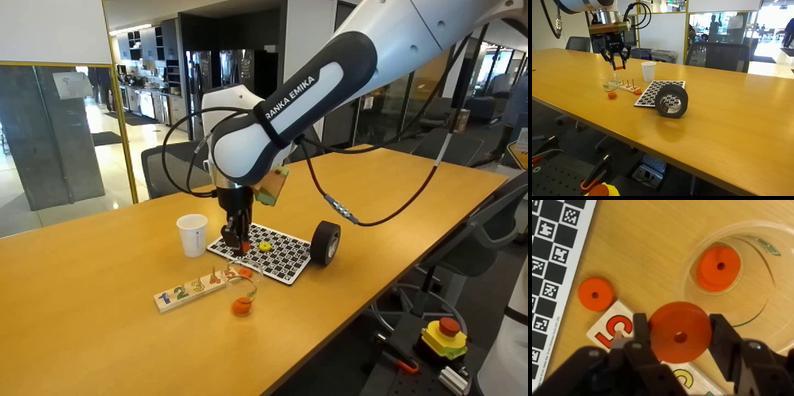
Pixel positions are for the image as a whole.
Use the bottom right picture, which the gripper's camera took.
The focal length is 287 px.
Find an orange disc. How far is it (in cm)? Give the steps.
Location: (680, 316)
Edge pixels: (678, 301), (684, 363)
Span in the image = sqrt((684 - 678)^2 + (363 - 301)^2) = 62 px
Real span: about 3.5 cm
Distance from the camera = focal length * real span / span in the image = 287 * 3.5 / 62 = 16.2 cm
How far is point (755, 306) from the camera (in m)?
0.296
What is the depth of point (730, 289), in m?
0.294
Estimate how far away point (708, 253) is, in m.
0.276
